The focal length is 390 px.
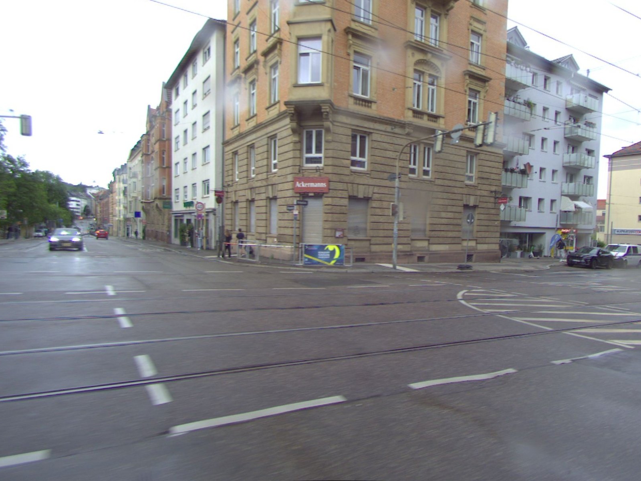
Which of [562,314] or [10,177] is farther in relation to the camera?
[10,177]

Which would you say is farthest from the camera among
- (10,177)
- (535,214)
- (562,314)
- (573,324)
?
(10,177)

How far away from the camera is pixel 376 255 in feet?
70.6

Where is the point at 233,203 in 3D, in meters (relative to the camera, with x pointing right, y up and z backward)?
(-6.21, 2.56, -28.63)

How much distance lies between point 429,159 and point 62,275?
19382mm

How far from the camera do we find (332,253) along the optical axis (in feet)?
58.4

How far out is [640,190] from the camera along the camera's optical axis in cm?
5891

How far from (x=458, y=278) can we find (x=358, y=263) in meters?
5.38

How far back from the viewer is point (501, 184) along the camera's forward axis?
1286 inches

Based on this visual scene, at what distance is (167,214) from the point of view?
49973mm

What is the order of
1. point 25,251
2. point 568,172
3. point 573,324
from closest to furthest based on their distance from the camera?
point 573,324
point 25,251
point 568,172

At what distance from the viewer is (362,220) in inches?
839

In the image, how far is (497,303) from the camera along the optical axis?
888 centimetres

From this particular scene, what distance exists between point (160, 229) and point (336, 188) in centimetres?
3869

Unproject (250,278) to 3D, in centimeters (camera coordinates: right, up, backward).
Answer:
(-206, -108, -1170)

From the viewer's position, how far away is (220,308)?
7342 millimetres

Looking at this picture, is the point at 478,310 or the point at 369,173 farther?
the point at 369,173

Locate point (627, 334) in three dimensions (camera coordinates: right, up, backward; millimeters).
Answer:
(5030, -1482, -6222)

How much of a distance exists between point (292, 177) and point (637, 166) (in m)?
64.7

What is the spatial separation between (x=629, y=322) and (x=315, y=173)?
48.4ft

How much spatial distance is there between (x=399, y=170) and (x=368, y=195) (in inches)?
99.9

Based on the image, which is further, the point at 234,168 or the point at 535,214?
the point at 535,214

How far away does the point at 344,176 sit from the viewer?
66.4 ft
